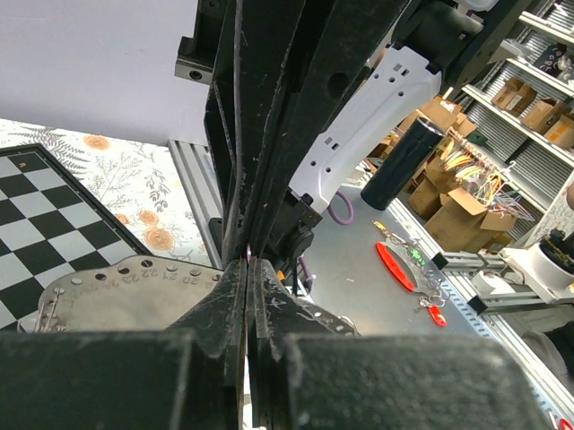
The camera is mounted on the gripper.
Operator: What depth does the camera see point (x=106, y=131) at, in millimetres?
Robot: 637
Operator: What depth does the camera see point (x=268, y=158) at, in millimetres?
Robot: 135
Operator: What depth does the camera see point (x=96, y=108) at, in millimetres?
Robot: 606
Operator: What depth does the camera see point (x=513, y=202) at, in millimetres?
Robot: 3111
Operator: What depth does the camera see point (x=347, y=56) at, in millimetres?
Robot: 120
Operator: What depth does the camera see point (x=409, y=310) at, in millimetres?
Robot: 648
